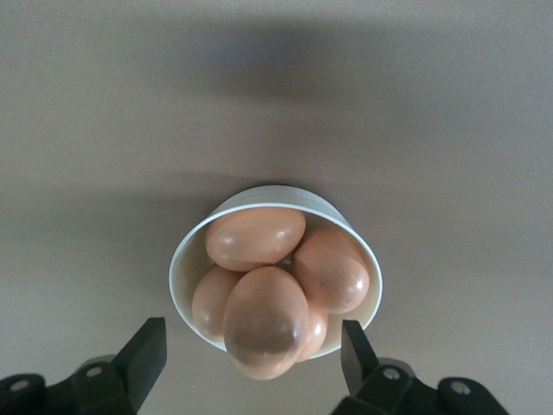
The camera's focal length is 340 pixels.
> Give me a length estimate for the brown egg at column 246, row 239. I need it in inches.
~2.2 in
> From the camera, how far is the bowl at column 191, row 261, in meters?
~0.198 m
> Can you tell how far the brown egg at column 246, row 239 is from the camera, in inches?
~7.0 in
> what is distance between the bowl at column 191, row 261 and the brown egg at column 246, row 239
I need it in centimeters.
~4.3 cm
